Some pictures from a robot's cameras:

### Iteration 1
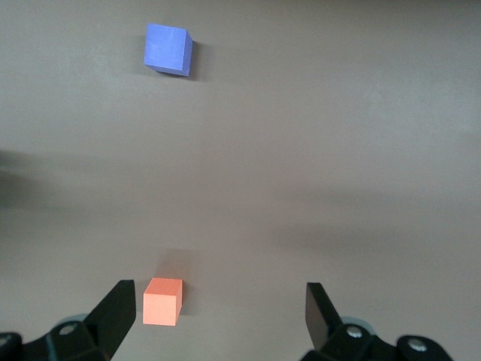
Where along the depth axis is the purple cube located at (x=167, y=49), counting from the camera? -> ~44.1 cm.

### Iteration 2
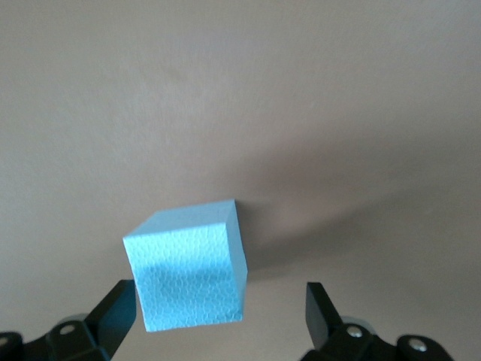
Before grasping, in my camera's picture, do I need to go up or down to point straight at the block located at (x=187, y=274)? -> Up.

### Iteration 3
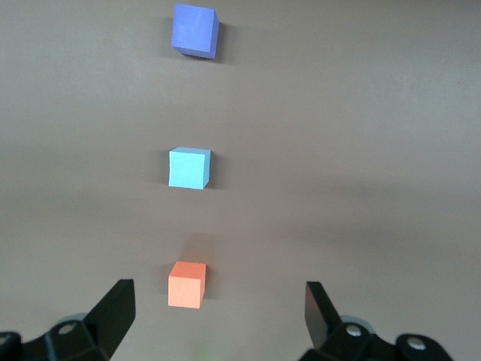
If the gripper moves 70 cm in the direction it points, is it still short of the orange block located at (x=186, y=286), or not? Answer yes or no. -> No.
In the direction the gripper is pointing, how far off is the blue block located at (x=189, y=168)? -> ~32.5 cm.
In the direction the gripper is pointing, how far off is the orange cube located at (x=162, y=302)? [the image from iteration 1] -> ~35.0 cm.
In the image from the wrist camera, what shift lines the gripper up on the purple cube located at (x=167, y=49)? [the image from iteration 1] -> Left 10.1 cm, up 22.8 cm.
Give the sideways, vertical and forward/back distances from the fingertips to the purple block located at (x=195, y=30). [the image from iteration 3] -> Left 5.6 cm, up 25.3 cm, forward 30.2 cm.
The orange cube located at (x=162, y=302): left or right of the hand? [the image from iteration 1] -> Left.
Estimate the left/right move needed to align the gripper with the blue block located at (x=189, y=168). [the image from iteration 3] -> Left 7.4 cm.
